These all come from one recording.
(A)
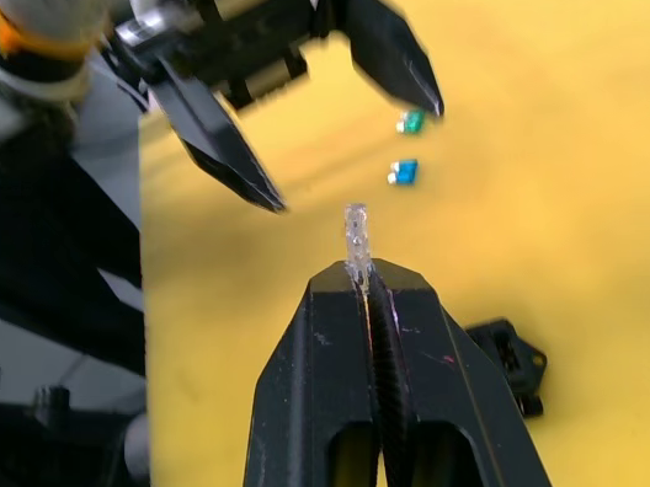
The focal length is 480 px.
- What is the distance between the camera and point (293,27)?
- Somewhere near 19.0cm.
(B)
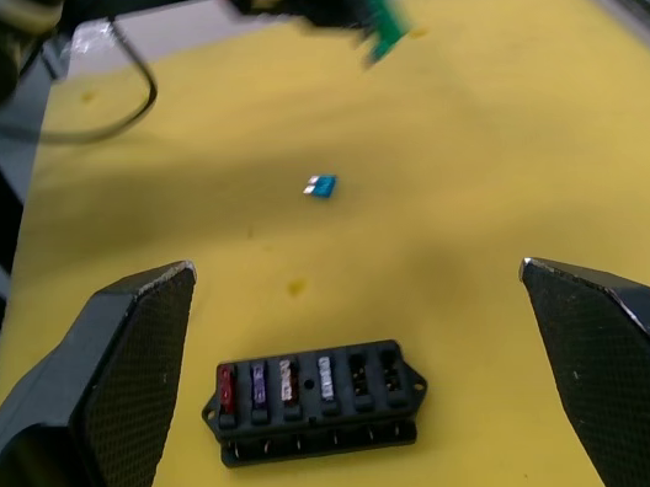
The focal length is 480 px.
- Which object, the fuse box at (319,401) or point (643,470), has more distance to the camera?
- The fuse box at (319,401) is farther.
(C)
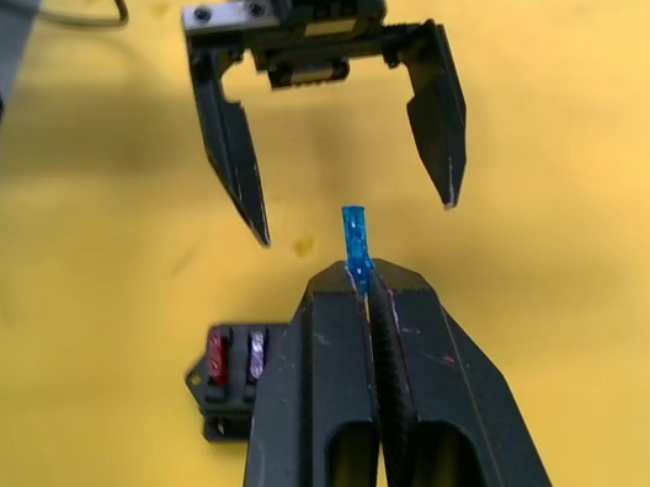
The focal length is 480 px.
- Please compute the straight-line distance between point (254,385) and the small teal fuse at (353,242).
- About 10.0cm apart.
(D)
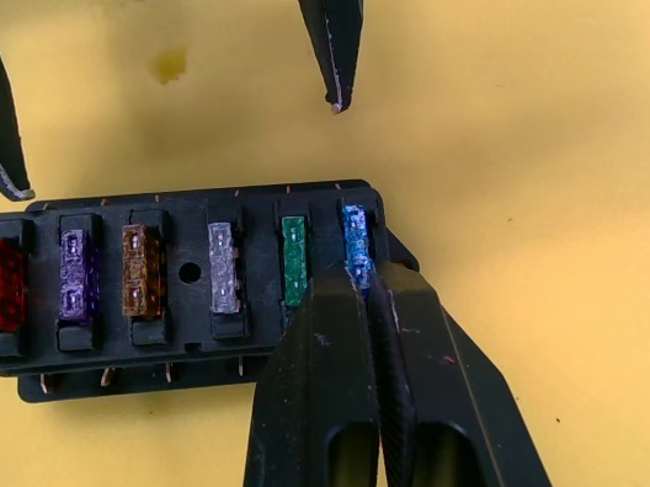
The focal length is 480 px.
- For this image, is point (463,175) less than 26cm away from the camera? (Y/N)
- Y.
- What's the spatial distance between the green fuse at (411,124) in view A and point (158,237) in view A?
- Around 22.0cm.
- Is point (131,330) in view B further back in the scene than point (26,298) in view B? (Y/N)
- N.
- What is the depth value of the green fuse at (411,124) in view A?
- It's roughly 35.3cm from the lens.
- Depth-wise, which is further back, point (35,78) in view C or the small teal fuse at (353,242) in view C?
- That's point (35,78) in view C.
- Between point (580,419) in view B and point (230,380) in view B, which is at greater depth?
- Point (230,380) in view B lies farther out.
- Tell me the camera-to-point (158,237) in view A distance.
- Depth: 39.6cm.
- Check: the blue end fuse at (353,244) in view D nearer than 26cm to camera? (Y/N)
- Y.
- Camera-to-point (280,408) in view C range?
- Maybe 6.2cm.
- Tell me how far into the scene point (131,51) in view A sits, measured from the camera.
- Maybe 16.1cm.
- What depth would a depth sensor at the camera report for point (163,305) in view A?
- Depth: 35.7cm.
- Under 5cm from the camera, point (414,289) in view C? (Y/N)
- N.
